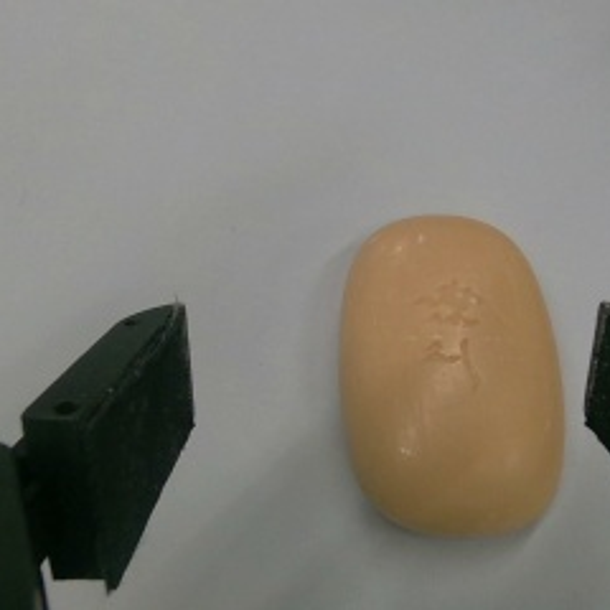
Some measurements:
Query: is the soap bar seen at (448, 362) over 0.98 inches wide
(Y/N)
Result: Y
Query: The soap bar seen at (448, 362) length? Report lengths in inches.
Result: About 3.4 inches
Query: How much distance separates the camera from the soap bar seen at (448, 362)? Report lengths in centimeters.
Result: About 13.9 centimeters
